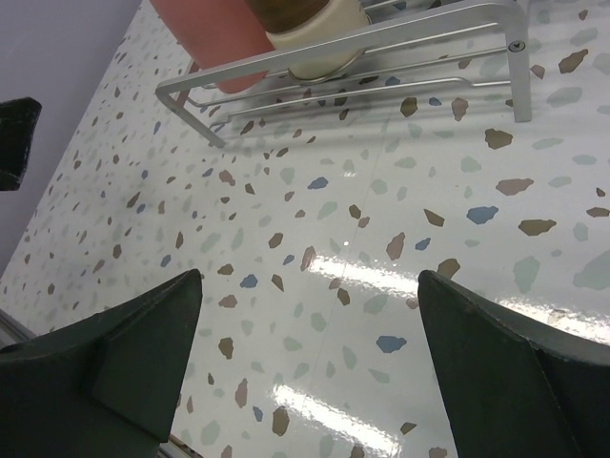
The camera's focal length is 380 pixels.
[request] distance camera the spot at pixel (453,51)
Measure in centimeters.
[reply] about 30.0 cm
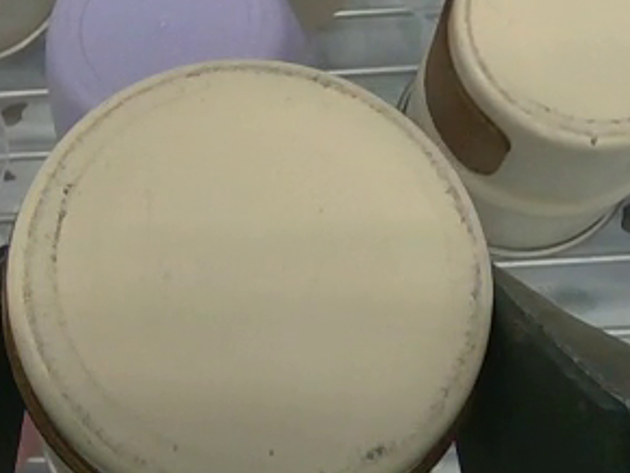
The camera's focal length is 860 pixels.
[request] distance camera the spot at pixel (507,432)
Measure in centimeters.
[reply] about 11.2 cm
